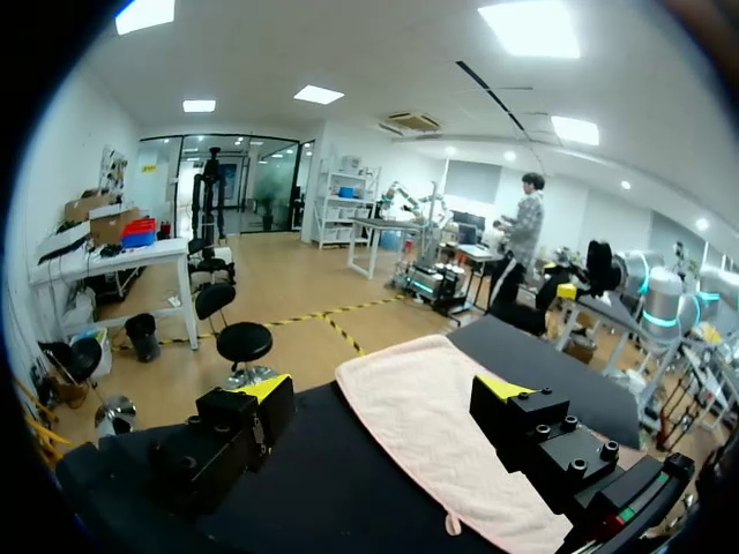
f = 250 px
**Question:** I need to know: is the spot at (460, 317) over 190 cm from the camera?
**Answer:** yes

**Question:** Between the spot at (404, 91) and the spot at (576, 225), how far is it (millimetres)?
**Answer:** 3674 mm

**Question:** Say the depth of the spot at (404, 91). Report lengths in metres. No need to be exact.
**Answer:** 2.31 m

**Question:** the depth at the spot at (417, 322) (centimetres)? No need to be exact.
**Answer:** 220 cm

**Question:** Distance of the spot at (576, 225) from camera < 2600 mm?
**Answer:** no

